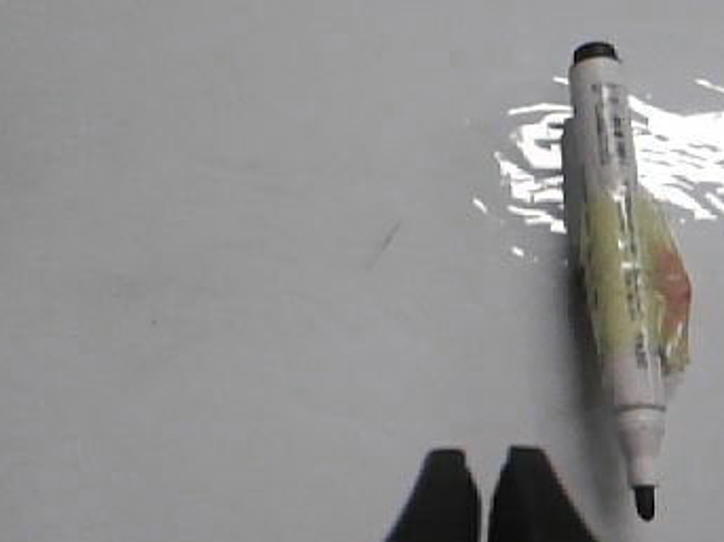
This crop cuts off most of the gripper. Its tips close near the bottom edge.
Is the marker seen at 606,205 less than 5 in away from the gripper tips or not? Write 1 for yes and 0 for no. 0
